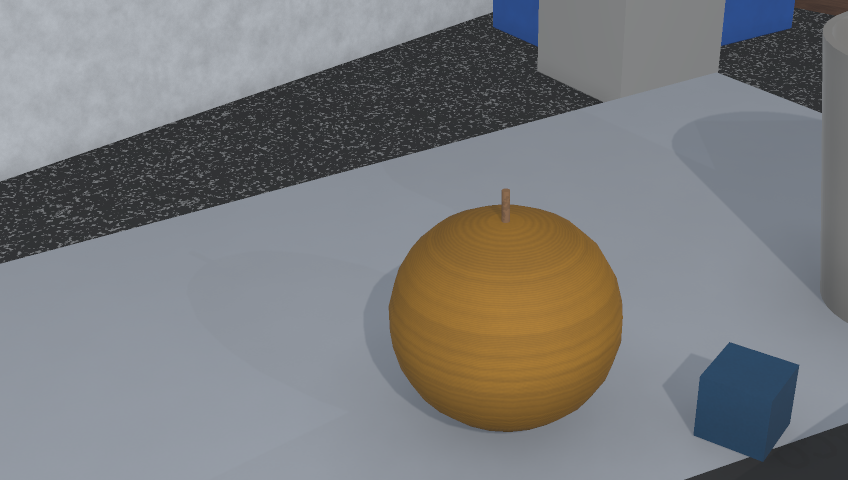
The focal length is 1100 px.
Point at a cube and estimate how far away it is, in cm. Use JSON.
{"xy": [745, 400], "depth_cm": 32.3}
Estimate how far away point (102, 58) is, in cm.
278.8
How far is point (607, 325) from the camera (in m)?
0.32
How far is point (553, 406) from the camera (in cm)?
31.9
